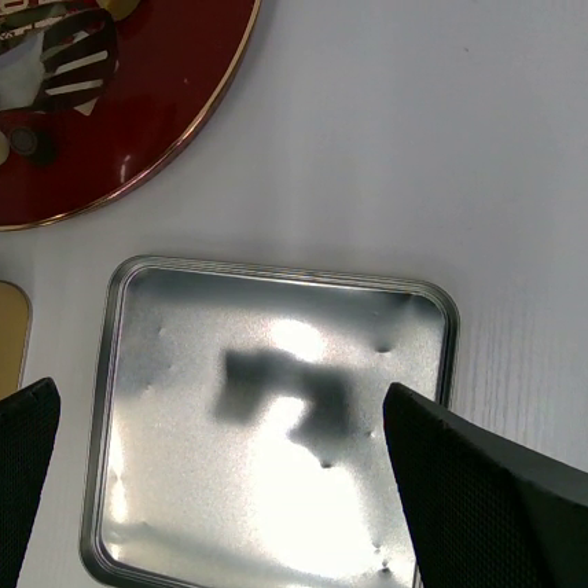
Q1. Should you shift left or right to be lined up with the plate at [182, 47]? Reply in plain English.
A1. Left, judging by the image.

